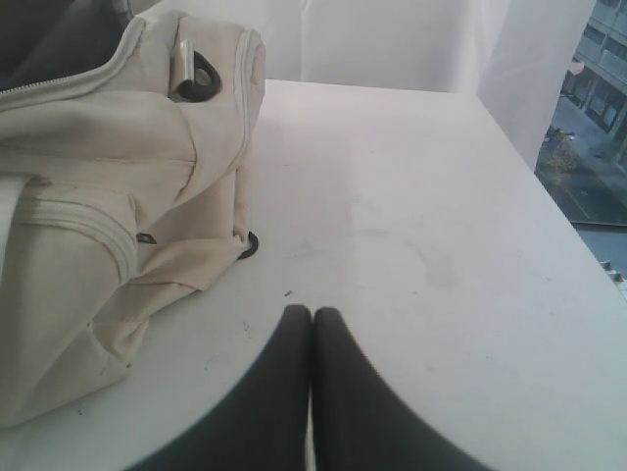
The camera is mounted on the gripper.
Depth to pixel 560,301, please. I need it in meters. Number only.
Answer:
0.371
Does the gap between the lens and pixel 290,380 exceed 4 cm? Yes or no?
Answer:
Yes.
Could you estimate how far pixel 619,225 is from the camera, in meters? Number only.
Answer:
1.933
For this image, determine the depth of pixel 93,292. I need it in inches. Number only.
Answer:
9.1
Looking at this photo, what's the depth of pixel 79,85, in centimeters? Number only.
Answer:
24.3
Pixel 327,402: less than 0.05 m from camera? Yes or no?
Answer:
No.
